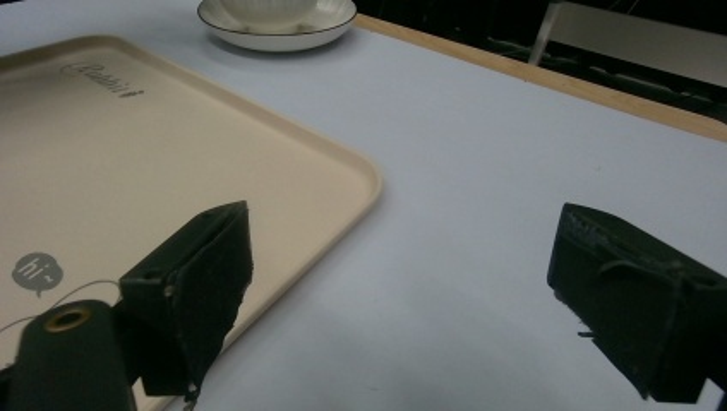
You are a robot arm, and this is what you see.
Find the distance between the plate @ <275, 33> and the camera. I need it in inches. Somewhere near 15.8 inches.
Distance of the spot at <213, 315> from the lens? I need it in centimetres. Roughly 7.3 centimetres from the viewpoint.
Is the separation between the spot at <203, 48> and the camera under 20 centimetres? no
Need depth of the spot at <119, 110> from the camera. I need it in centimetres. That's 31.3 centimetres.
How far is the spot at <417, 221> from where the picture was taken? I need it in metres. The depth is 0.242 metres.
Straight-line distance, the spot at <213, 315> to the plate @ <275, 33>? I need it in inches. Around 15.5 inches.
